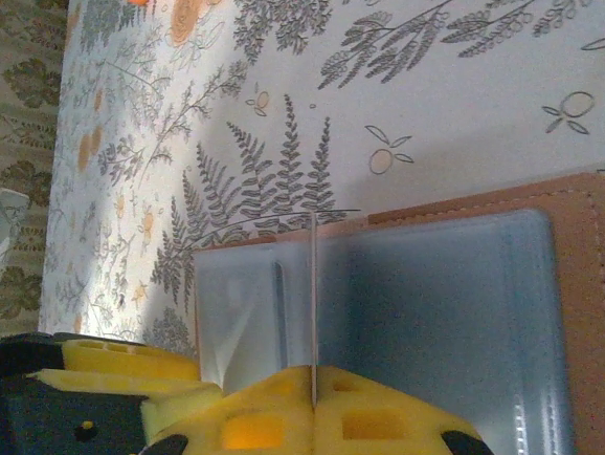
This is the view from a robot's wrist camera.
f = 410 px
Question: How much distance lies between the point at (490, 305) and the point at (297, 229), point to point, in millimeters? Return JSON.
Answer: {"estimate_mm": 79}

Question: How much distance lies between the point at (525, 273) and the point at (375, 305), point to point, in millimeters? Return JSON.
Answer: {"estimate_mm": 39}

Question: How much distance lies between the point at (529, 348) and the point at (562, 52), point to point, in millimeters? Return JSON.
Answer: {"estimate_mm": 64}

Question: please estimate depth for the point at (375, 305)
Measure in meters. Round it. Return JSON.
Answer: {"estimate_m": 0.11}

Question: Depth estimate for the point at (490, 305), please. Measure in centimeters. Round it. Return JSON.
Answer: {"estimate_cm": 8}

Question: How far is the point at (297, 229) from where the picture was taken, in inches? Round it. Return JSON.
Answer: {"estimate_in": 6}

